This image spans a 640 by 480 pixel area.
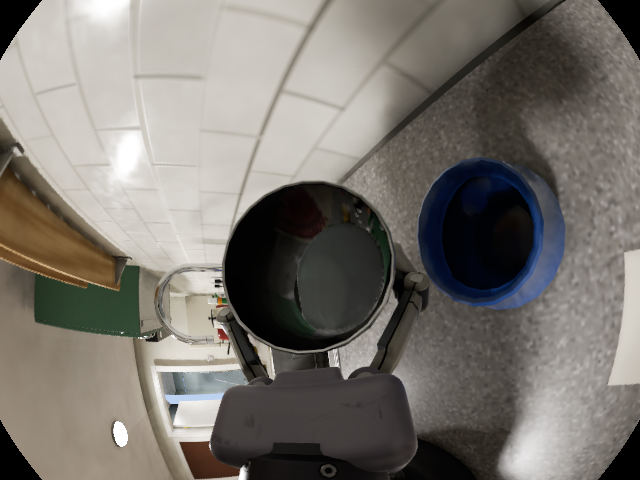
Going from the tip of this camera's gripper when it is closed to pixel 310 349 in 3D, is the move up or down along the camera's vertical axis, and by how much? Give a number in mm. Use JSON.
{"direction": "down", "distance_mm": 21}

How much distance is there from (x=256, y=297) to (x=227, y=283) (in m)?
0.027

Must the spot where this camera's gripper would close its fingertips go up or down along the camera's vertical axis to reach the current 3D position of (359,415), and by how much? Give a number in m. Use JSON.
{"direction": "down", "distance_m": 0.020}

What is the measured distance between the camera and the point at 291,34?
0.123 metres

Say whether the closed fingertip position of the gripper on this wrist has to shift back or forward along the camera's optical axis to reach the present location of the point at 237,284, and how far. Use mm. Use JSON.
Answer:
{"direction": "back", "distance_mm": 28}

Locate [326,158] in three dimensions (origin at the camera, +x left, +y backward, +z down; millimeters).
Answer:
(-9, -304, -117)

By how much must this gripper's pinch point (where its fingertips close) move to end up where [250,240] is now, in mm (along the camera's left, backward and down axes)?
(36, 16, -20)

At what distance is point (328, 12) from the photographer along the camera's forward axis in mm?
106

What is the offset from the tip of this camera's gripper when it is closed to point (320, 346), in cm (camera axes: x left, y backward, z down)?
(0.0, 4.6, 2.2)

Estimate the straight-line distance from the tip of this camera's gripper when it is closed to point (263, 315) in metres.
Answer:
0.040

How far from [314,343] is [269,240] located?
6.4 cm

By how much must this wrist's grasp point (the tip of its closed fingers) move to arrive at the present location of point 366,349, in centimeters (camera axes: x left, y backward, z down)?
(-6.7, -15.7, 13.6)

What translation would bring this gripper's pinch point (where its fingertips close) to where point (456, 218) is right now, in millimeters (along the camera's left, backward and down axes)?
(-113, -30, -38)

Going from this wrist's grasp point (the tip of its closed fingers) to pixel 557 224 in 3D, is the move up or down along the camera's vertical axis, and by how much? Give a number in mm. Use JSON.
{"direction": "up", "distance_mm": 29}

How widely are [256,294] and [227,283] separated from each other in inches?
1.12

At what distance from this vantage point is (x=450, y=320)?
0.177 metres

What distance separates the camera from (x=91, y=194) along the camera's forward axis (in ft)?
0.797

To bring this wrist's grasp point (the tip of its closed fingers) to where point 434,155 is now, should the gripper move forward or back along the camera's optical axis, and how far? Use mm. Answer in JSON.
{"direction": "forward", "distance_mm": 70}

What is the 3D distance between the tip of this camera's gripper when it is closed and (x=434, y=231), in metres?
0.080

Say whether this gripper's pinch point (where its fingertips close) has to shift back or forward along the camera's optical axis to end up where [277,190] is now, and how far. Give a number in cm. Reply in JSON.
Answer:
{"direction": "back", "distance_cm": 2.9}
